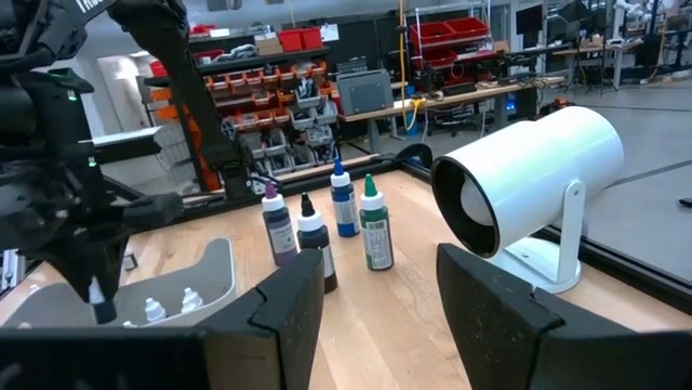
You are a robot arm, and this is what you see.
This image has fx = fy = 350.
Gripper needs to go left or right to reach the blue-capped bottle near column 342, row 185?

left

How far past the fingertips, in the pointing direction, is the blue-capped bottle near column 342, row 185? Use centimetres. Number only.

38.9

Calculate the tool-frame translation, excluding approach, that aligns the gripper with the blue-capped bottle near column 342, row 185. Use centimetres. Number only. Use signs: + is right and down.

(-2.0, 11.0)

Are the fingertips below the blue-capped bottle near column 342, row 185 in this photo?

yes

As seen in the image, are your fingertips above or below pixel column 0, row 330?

above

